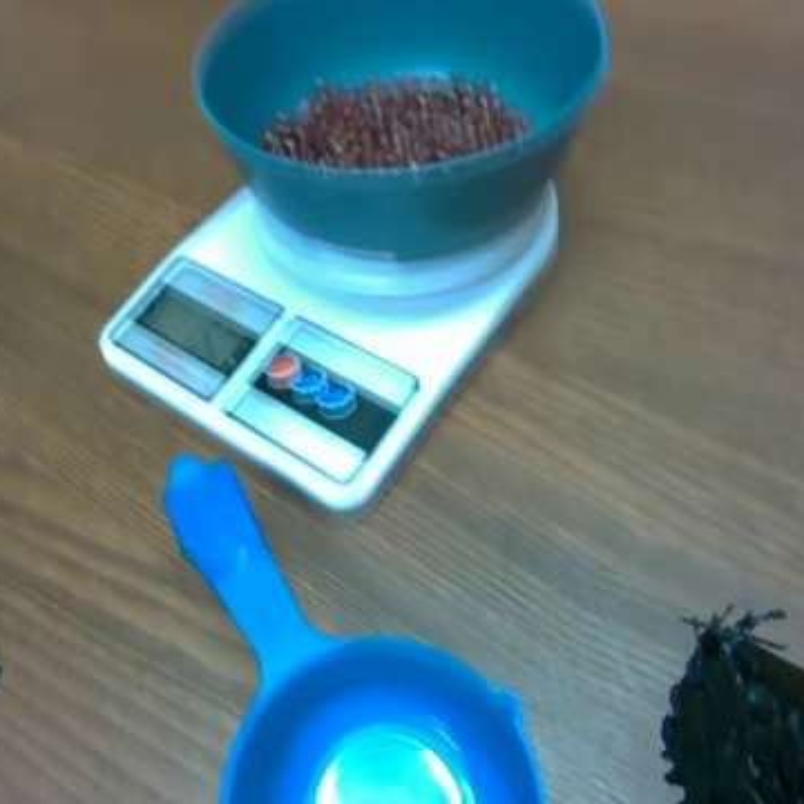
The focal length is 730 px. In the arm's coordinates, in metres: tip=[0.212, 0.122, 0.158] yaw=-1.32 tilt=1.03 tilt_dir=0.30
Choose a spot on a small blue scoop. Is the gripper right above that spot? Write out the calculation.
Small blue scoop: at (380, 726)
Going straight down, the gripper lands at: (382, 799)
Offset right in the picture ~ 0.001 m
Offset up in the picture ~ 0.018 m
Picture right, in the arm's axes = (cos(yaw), sin(yaw)) = (cos(-1.32), sin(-1.32)) = (0.248, -0.969)
Picture up, in the arm's axes = (-sin(yaw), cos(yaw)) = (0.969, 0.248)
Move = offset right * picture right + offset up * picture up = 0.001 * (0.248, -0.969) + 0.018 * (0.969, 0.248) = (0.018, 0.003) m
Goal = tip + move = (0.212, 0.122) + (0.018, 0.003) = (0.230, 0.125) m
Length of the move = sqrt(0.018**2 + 0.003**2) = 0.018 m
Lined up (within 0.02 m)? 0.018 < 0.02, so yes
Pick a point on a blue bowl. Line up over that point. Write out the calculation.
Blue bowl: at (412, 213)
Going straight down, the gripper lands at: (382, 799)
Offset right in the picture ~ 0.019 m
Offset up in the picture ~ 0.183 m
Picture right, in the arm's axes = (cos(yaw), sin(yaw)) = (cos(-1.32), sin(-1.32)) = (0.248, -0.969)
Picture up, in the arm's axes = (-sin(yaw), cos(yaw)) = (0.969, 0.248)
Move = offset right * picture right + offset up * picture up = 0.019 * (0.248, -0.969) + 0.183 * (0.969, 0.248) = (0.182, 0.027) m
Goal = tip + move = (0.212, 0.122) + (0.182, 0.027) = (0.394, 0.149) m
Length of the move = sqrt(0.182**2 + 0.027**2) = 0.184 m
Lined up before moving (within 0.02 m)? 0.184 >= 0.02, so no
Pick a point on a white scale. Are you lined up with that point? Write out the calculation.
White scale: at (307, 345)
Going straight down, the gripper lands at: (382, 799)
Offset right in the picture ~ -0.028 m
Offset up in the picture ~ 0.173 m
Picture right, in the arm's axes = (cos(yaw), sin(yaw)) = (cos(-1.32), sin(-1.32)) = (0.248, -0.969)
Picture up, in the arm's axes = (-sin(yaw), cos(yaw)) = (0.969, 0.248)
Move = offset right * picture right + offset up * picture up = -0.028 * (0.248, -0.969) + 0.173 * (0.969, 0.248) = (0.161, 0.070) m
Goal = tip + move = (0.212, 0.122) + (0.161, 0.070) = (0.373, 0.192) m
Length of the move = sqrt(0.161**2 + 0.070**2) = 0.176 m
Lined up (within 0.02 m)? 0.176 >= 0.02, so no
